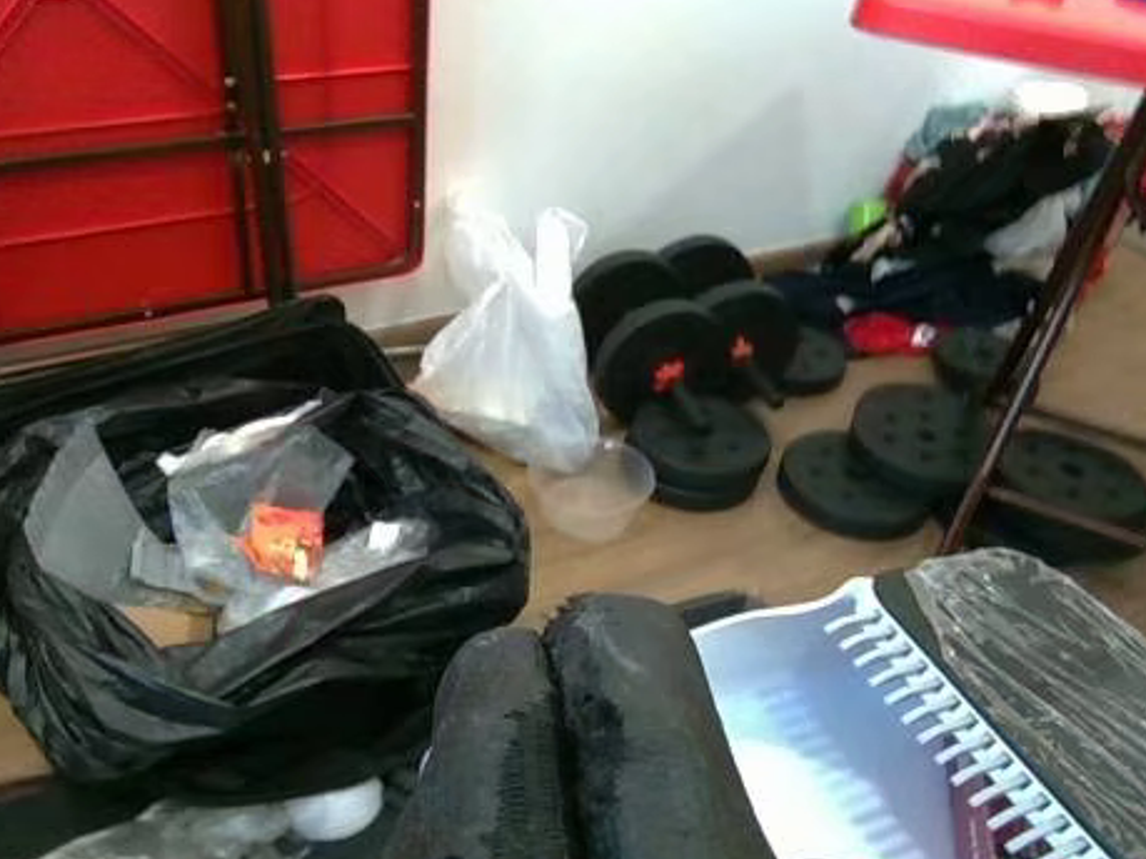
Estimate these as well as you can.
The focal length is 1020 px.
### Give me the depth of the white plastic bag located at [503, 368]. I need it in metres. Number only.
1.383

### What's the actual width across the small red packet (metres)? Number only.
0.076

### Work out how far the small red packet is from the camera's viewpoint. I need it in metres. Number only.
1.007

